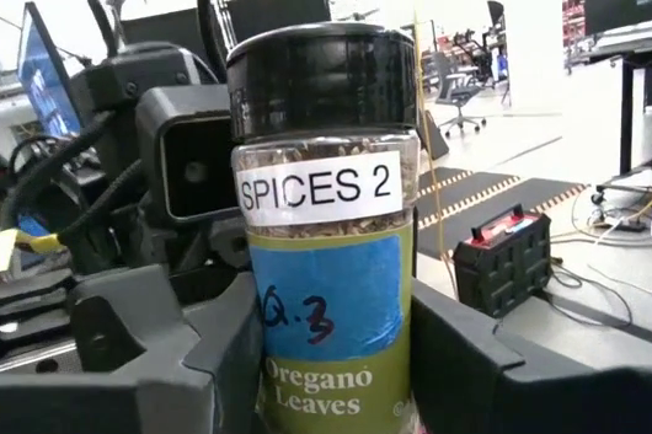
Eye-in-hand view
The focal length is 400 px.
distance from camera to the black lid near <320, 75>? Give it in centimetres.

7.6 cm

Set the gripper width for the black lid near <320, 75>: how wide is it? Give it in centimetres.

2.0 cm

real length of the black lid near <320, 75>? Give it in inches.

1.6 in

